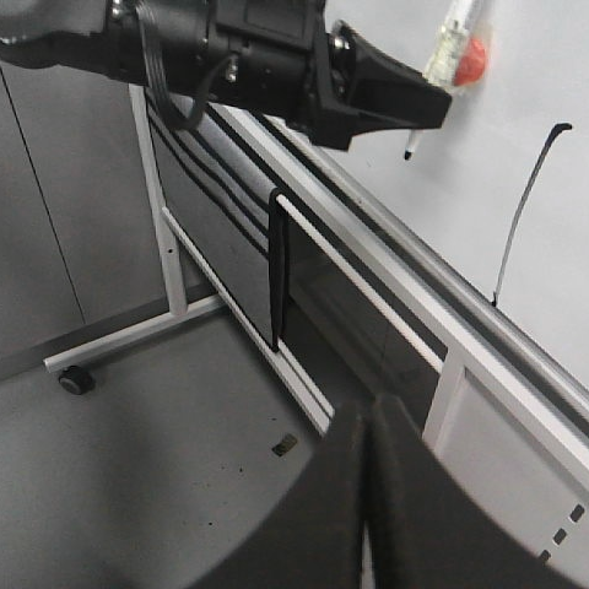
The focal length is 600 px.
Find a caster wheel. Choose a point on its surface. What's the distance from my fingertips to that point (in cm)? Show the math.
Where the fingertips would meet: pixel (373, 445), depth ≈ 11.7 cm
Caster wheel: pixel (75, 382), depth ≈ 127.2 cm
Ahead = object depth - fingertip depth = 127.2 - 11.7 = 115.5 cm
Right of the fingertips ≈ -62.0 cm
Down from the fingertips ≈ 17.9 cm
Straight-line distance = sqrt(ahead^2 + right^2 + down^2) = sqrt(115.5^2 + (-62.0)^2 + 17.9^2) = 132.3 cm
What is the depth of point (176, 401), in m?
1.290
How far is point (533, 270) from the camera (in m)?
0.388
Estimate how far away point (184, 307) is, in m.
1.374
